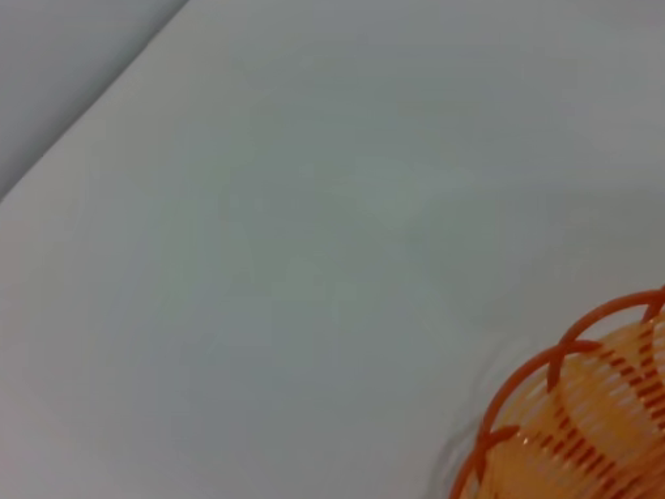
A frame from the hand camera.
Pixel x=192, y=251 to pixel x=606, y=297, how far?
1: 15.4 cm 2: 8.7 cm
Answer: 1
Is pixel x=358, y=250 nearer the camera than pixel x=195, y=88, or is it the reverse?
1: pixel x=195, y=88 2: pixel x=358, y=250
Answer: 2
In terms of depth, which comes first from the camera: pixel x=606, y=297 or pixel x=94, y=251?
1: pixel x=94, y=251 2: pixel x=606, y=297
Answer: 2
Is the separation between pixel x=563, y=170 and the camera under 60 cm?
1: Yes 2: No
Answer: 1
